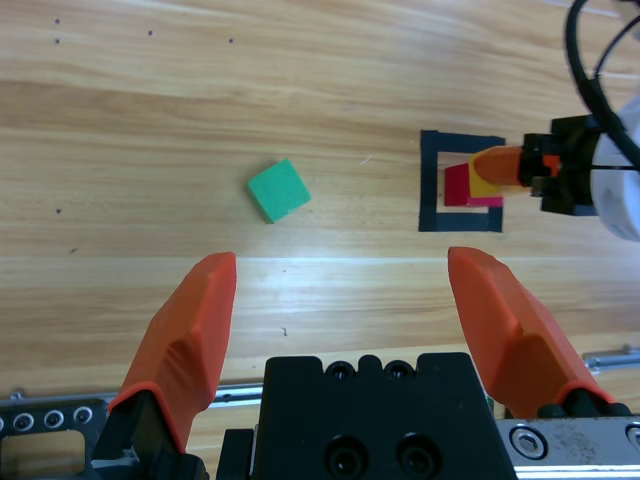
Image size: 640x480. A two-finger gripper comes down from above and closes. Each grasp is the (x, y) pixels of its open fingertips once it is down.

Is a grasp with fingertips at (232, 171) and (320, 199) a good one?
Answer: Yes

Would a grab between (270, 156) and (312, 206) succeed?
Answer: Yes

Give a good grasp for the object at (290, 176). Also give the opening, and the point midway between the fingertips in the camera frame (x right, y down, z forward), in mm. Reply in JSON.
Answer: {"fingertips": [[244, 212], [304, 176]], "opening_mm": 63, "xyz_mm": [-39, -44, 351]}

